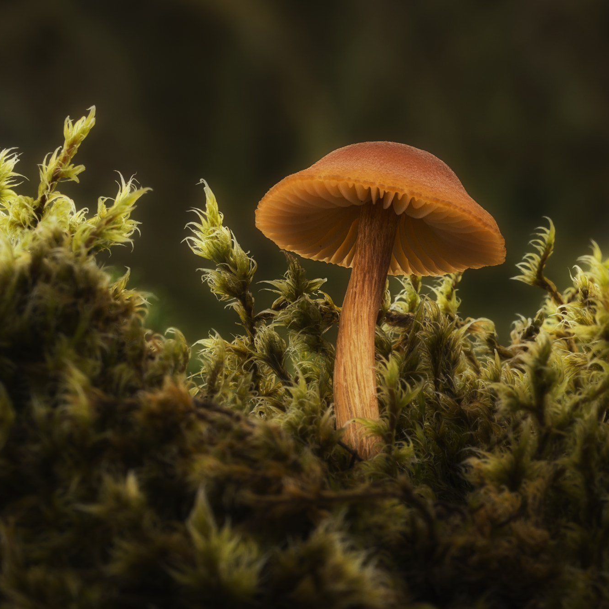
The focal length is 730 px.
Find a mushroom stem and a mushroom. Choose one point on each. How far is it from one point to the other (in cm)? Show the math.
Mushroom stem: at (363, 325), depth ≈ 9.4 cm
Mushroom: at (375, 243), depth ≈ 9.8 cm
Offset in the image plane ≈ 1.1 cm
Depth offset = 9.8 − 9.4 = 0.4 cm
Total distance = √(offset in the image plane² + depth offset²) = √(1.1² + 0.4²) = 1.2 cm
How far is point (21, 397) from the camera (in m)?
0.063
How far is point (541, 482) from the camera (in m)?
0.069
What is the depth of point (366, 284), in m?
0.096
